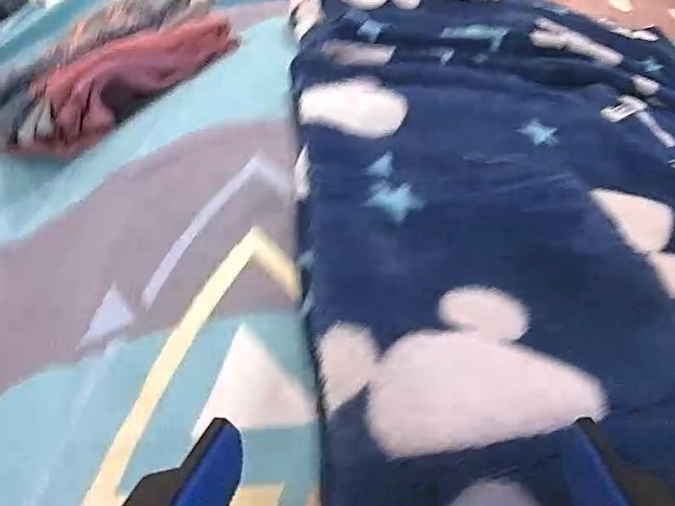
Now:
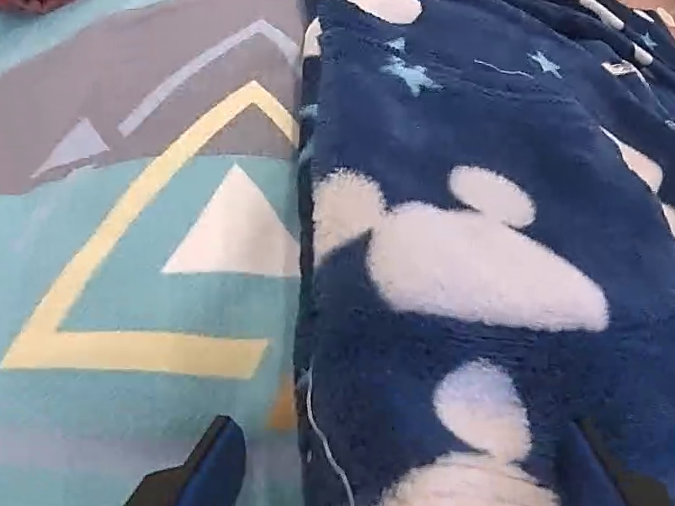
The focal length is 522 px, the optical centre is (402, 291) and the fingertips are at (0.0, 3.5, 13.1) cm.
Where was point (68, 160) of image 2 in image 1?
[104, 330]
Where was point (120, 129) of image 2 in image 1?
[144, 296]
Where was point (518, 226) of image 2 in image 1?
[512, 338]
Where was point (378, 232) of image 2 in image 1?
[374, 384]
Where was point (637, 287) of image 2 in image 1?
[636, 374]
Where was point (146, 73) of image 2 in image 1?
[160, 233]
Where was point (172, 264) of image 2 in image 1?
[200, 427]
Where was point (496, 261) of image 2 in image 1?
[491, 383]
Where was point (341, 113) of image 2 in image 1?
[332, 261]
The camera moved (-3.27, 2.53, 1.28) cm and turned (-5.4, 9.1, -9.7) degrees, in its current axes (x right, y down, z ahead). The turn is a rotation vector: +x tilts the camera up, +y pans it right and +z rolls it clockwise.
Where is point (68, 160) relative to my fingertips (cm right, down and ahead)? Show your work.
Match in image 1: (104, 330)
Lens distortion: too large to triangulate
Estimated depth ≈ 16.4 cm
Right of the camera ≈ -12.7 cm
Down from the camera ≈ -5.0 cm
Offset = (right, down, depth) - fingertips = (-12.7, -5.0, 16.4) - (0.0, 3.5, 13.1) = (-12.7, -8.5, 3.3) cm
Between the fingers? no
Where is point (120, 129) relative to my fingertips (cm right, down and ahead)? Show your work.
Match in image 1: (144, 296)
Lens distortion: too large to triangulate
Estimated depth ≈ 17.4 cm
Right of the camera ≈ -10.9 cm
Down from the camera ≈ -6.3 cm
Offset = (right, down, depth) - fingertips = (-10.9, -6.3, 17.4) - (0.0, 3.5, 13.1) = (-10.9, -9.8, 4.3) cm
Between the fingers? no
